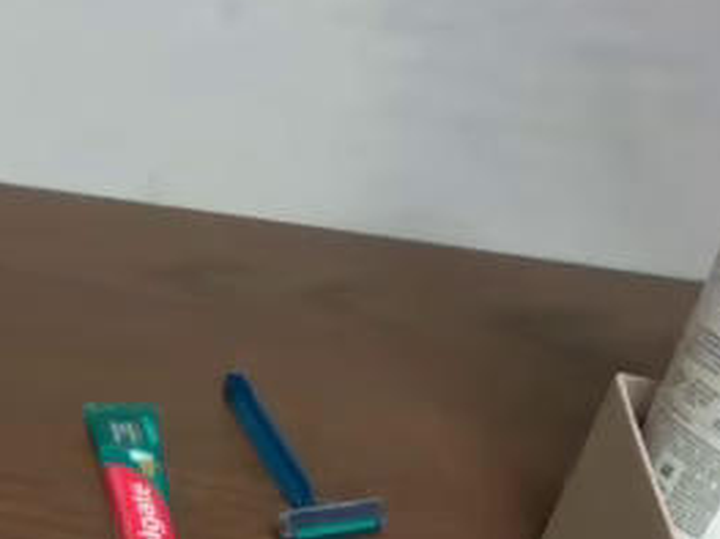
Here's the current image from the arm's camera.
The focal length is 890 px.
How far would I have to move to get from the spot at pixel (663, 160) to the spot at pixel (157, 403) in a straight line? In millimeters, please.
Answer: 384 mm
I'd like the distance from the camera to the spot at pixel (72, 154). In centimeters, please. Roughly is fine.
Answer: 59 cm
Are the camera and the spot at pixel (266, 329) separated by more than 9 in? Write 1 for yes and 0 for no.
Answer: 1
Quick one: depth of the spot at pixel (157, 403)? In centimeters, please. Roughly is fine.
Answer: 41 cm
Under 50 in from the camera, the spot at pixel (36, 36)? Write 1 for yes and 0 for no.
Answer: 1
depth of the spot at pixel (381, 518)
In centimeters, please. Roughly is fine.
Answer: 35 cm
